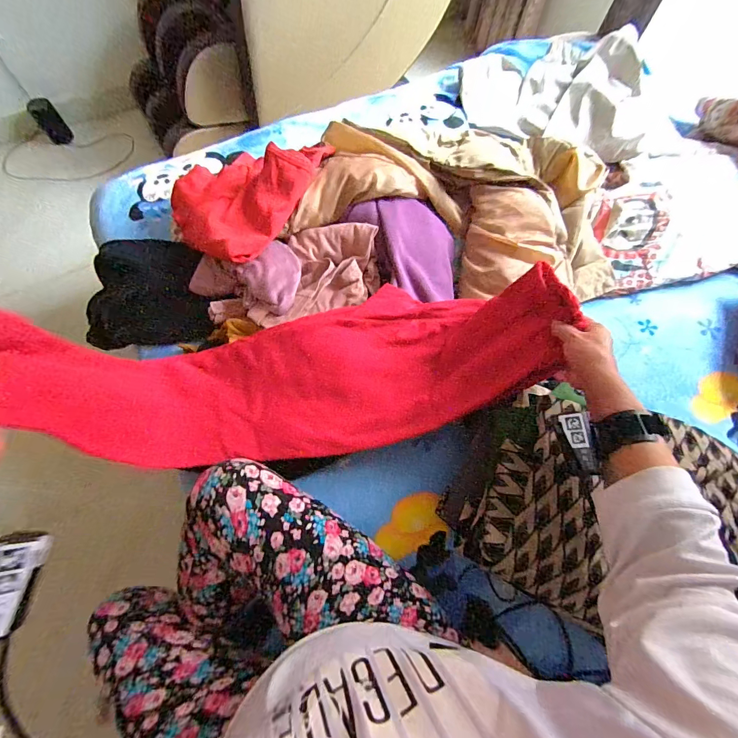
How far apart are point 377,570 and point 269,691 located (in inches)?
6.35

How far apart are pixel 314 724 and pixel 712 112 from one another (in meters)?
1.355

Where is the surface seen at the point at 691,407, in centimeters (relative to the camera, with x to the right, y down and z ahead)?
(58.1, 6.9, 66.6)

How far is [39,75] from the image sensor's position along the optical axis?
1389mm

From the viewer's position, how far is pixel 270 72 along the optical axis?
109.3 cm

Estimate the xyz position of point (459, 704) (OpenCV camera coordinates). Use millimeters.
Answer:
(63, 235, 259)

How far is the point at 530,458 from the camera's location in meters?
0.466

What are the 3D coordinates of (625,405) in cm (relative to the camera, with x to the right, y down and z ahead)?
(28.0, 4.0, 40.4)

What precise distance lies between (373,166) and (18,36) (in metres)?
1.659

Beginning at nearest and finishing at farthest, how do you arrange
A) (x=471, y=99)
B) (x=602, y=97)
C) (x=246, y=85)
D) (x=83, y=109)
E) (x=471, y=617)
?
(x=471, y=617) < (x=602, y=97) < (x=471, y=99) < (x=246, y=85) < (x=83, y=109)

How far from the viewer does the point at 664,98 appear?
1.008 m

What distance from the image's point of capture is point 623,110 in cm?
85.5

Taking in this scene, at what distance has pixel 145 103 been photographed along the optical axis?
4.377ft

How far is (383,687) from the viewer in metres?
0.298

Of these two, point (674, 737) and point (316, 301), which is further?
point (316, 301)

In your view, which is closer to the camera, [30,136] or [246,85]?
[246,85]

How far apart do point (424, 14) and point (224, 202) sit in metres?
1.097

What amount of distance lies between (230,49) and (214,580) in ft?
4.642

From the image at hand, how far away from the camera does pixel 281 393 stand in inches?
22.87

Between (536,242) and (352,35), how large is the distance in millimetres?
1003

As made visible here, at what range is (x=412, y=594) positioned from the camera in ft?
1.537

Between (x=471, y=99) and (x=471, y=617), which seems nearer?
(x=471, y=617)

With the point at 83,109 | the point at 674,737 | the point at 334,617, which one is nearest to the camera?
the point at 674,737
